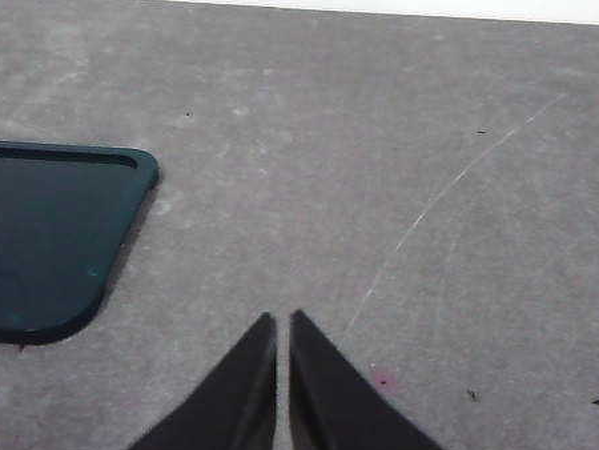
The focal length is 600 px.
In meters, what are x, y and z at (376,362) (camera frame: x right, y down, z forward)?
(0.034, 0.061, 0.272)

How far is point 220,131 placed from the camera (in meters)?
0.438

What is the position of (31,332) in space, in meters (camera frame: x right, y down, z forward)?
(-0.118, 0.047, 0.265)

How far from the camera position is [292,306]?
0.296 m

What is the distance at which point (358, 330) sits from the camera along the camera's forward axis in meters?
0.287

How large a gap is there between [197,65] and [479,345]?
36.5 cm

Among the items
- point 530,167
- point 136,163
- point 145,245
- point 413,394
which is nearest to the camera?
point 413,394

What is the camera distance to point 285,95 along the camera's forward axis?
49.5 centimetres

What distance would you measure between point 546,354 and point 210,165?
22.8 cm

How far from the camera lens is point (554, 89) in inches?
21.04

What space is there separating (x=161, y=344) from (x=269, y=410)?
0.176 metres

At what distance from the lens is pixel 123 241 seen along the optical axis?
0.322m

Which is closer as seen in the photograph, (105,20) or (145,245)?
(145,245)

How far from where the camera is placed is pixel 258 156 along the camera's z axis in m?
0.411

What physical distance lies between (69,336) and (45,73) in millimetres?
310

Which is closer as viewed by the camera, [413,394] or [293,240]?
[413,394]

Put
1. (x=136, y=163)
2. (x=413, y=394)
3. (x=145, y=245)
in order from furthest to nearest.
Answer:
1. (x=136, y=163)
2. (x=145, y=245)
3. (x=413, y=394)

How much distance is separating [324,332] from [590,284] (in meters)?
0.148

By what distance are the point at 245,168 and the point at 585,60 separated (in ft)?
1.304

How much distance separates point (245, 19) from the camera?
647 mm

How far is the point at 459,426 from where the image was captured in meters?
0.249

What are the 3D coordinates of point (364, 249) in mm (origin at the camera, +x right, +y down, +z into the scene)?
(36, 14, 336)

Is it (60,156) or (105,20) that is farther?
(105,20)
